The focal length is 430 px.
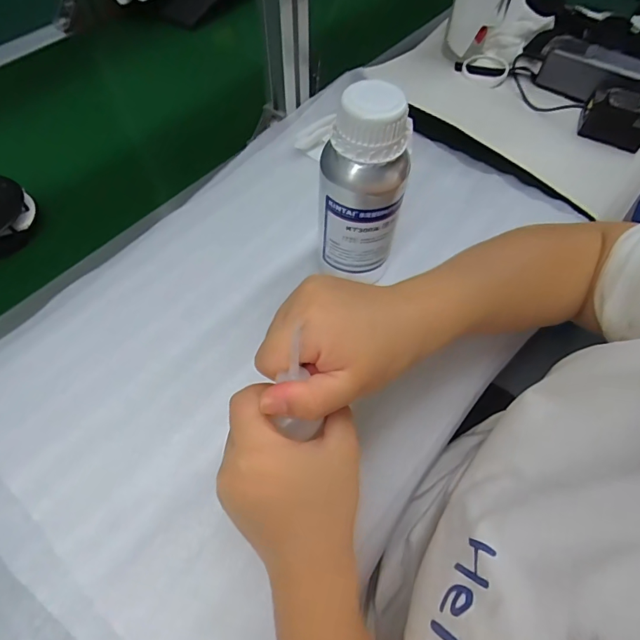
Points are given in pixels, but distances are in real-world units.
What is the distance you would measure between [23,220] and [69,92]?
0.418 meters

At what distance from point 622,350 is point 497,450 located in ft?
0.326

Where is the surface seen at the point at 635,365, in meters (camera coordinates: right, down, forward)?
(0.180, 0.026, 0.247)

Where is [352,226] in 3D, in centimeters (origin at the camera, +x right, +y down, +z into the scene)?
(2.7, -7.8, 35.8)

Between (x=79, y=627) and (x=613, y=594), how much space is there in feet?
1.057

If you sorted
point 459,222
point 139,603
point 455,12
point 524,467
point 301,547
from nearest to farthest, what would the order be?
point 301,547, point 524,467, point 139,603, point 459,222, point 455,12

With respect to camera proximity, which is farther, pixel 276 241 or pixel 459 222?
pixel 459 222

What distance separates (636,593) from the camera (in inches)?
7.23

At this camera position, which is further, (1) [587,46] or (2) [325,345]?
(1) [587,46]

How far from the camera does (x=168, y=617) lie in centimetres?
29.1

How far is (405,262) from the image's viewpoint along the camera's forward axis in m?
0.511

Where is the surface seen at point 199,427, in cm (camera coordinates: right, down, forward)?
(-10.0, 9.0, 36.0)

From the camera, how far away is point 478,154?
52.0 cm

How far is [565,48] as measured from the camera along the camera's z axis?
60.1 cm

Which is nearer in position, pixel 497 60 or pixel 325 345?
pixel 325 345

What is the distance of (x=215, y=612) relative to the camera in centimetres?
29.0

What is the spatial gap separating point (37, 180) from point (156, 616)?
2.678 ft

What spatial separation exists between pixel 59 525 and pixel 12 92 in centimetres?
74.5

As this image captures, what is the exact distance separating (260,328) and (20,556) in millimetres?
249

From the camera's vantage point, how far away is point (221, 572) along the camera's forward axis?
0.988 ft

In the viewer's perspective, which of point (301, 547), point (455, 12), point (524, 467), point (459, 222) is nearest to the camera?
point (301, 547)

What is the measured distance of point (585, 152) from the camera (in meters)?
0.573

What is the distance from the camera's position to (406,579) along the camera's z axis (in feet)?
1.218
